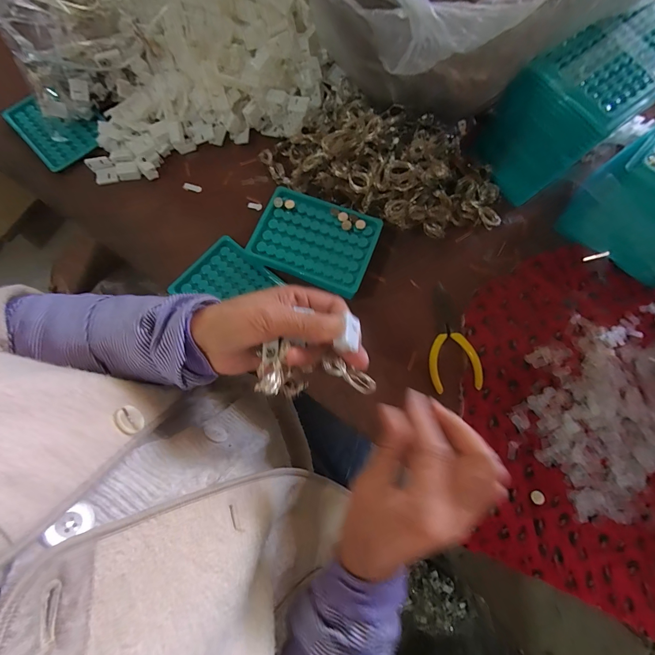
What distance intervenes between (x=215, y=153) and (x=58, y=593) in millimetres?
447

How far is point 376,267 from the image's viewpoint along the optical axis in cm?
37.4

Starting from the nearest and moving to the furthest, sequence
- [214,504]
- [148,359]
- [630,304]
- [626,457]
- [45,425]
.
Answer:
[45,425] < [214,504] < [148,359] < [626,457] < [630,304]

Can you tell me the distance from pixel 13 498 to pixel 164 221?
0.331m

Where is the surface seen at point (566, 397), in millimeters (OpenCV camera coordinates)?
(247, 73, 330)

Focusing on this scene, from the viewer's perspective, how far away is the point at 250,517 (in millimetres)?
242

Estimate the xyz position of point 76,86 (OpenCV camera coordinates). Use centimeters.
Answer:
(-32.4, -31.1, 41.2)

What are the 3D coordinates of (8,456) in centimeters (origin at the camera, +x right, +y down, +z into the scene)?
(-17.6, 7.1, 17.6)

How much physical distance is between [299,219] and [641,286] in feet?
1.310

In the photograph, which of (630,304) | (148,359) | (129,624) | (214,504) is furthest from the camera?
(630,304)

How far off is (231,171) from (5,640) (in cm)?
43.7

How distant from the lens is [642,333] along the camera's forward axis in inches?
13.60

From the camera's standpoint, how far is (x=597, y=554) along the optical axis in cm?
29.6

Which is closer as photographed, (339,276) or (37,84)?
(339,276)

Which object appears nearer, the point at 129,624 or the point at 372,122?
the point at 129,624

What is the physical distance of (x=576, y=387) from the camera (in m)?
0.331

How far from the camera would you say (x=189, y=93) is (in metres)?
0.396

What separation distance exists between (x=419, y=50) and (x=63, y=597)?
401 mm

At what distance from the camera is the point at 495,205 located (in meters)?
0.386

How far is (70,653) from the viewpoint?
14.4 centimetres

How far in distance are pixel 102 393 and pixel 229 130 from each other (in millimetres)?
356

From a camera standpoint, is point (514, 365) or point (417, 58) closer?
point (417, 58)

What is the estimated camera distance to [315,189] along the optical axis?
38.0 cm
